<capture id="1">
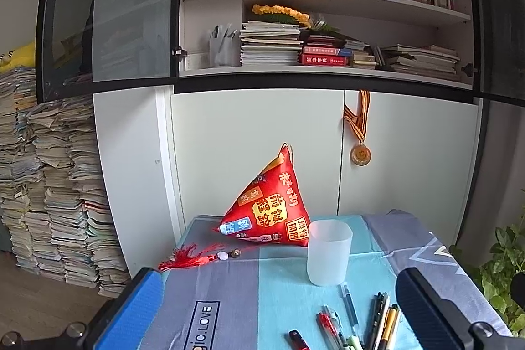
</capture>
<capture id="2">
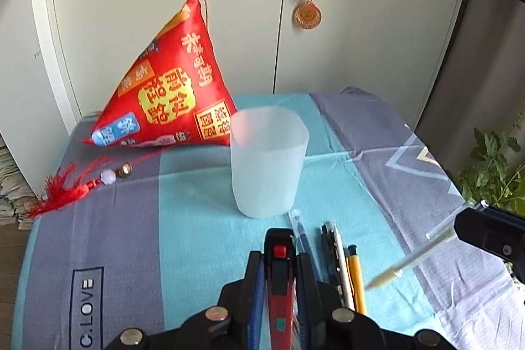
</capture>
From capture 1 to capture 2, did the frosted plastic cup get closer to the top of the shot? yes
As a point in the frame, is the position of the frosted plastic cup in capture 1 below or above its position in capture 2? below
